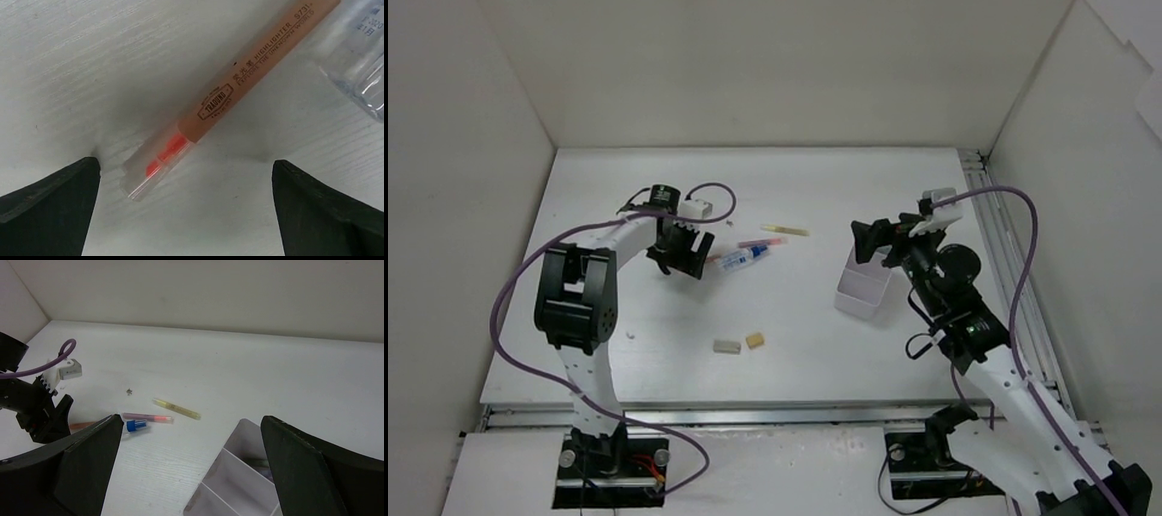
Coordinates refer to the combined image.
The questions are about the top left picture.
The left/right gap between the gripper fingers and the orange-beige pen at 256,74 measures 2.8 cm to the right.
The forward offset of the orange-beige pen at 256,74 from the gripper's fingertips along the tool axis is 1.6 cm.
